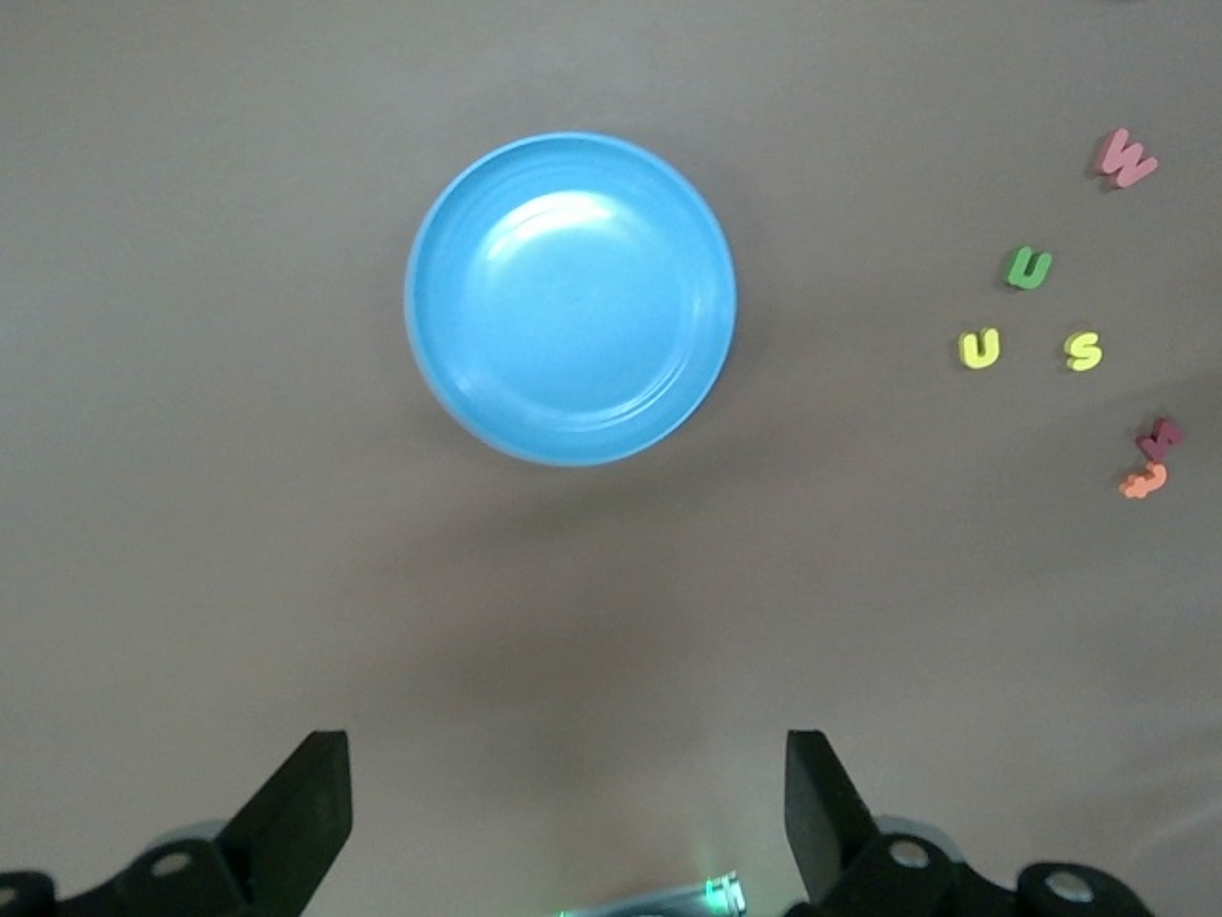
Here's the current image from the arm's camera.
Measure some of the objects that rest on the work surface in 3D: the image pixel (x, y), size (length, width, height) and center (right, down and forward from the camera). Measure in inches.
blue plate: [569, 298], [7.6, 7.6, 0.9], [-1.0, -3.7, 18.1] in

